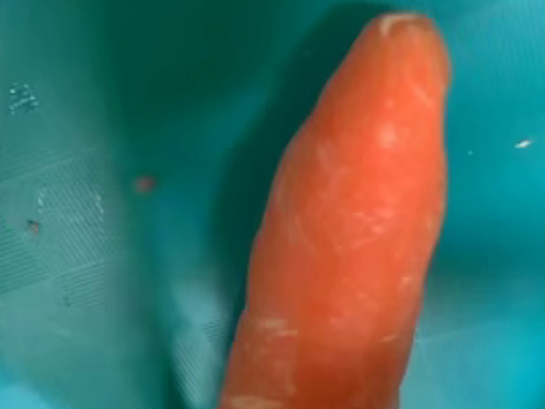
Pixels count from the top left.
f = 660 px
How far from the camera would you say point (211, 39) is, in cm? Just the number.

6.8

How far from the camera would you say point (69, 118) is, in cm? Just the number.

7.2

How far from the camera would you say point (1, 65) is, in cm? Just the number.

7.0

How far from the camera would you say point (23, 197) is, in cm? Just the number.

7.7

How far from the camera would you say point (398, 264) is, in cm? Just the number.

6.3

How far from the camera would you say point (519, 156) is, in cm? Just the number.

7.1

